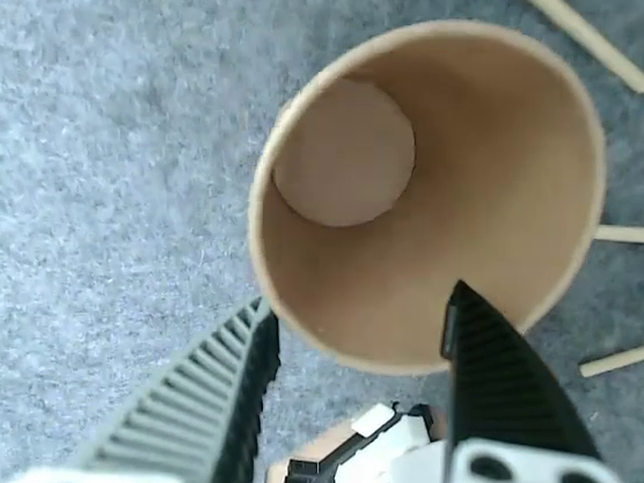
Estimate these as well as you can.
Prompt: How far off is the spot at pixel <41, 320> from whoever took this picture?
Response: About 21.7 cm.

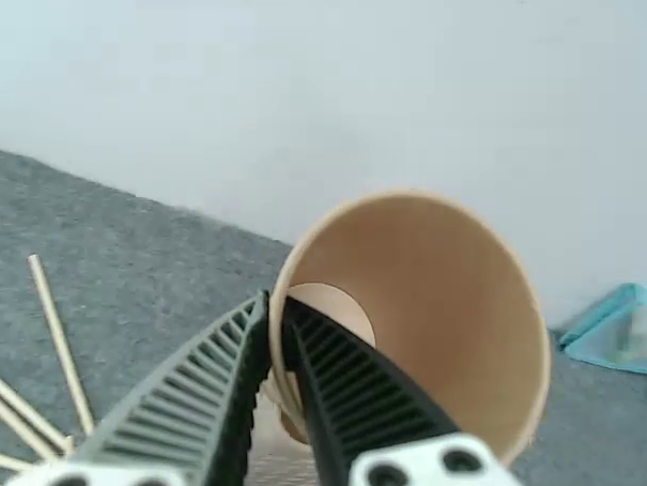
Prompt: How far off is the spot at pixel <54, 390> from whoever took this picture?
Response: About 33.3 cm.

